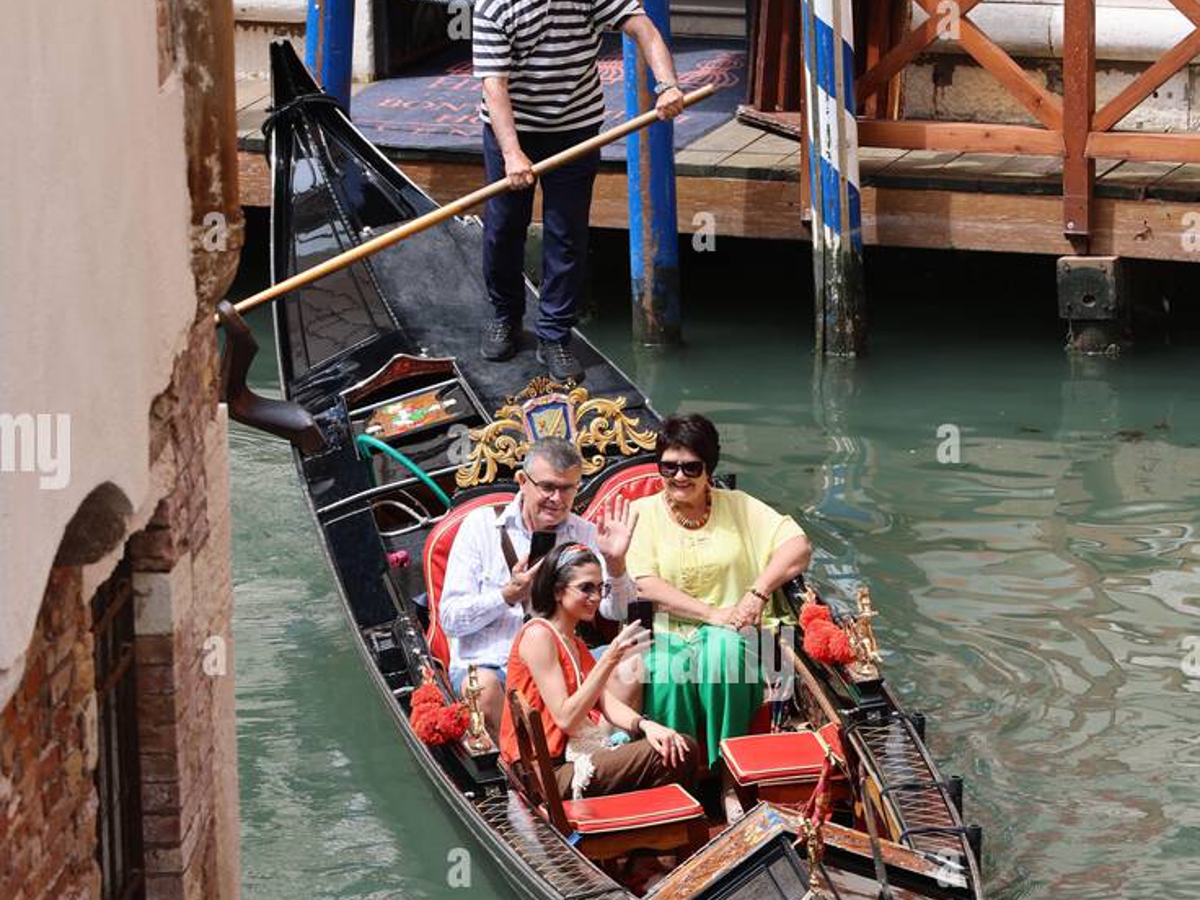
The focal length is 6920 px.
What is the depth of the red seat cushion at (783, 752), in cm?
1444.2
